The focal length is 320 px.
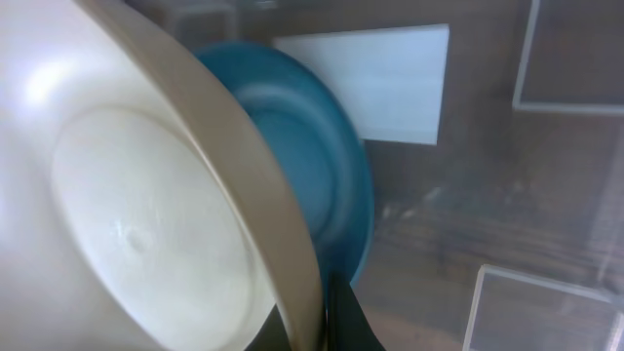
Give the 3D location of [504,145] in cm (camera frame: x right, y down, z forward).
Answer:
(11.8, -1.7, 19.0)

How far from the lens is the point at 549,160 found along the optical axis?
18.1 centimetres

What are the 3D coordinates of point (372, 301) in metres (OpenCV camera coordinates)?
(0.051, 0.101, 0.250)

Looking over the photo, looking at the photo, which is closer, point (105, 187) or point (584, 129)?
point (105, 187)

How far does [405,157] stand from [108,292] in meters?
0.19

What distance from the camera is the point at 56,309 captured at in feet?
0.51

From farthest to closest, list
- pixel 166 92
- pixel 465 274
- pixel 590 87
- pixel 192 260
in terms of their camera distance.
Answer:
1. pixel 465 274
2. pixel 590 87
3. pixel 192 260
4. pixel 166 92

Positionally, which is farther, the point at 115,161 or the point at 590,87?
the point at 590,87

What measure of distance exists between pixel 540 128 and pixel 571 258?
0.261 ft

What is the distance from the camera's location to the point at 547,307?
19.5 centimetres

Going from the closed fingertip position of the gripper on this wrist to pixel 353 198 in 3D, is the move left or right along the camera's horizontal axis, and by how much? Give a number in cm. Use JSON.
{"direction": "right", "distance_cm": 2.9}

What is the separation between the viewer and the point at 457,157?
203 mm

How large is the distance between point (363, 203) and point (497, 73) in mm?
110

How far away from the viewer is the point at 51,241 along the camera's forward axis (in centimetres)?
15.4

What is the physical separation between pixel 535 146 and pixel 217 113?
18.9 centimetres

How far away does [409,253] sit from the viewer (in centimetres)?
22.9

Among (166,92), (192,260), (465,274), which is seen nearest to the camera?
(166,92)

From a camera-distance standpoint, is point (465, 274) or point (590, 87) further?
point (465, 274)

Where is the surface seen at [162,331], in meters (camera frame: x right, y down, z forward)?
(-0.070, 0.075, 0.150)

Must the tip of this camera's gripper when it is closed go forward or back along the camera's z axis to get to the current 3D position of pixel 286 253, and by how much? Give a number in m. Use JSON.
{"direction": "back", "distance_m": 0.022}

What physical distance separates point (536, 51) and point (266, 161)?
0.18 m

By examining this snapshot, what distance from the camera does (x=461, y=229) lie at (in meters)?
0.21

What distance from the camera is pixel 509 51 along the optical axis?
0.589 feet

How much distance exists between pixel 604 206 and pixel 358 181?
0.446ft

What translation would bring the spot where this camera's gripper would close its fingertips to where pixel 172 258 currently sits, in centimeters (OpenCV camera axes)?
(-5.7, 0.0, 3.6)

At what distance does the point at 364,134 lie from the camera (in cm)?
22.7

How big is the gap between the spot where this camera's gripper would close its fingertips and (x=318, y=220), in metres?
0.12
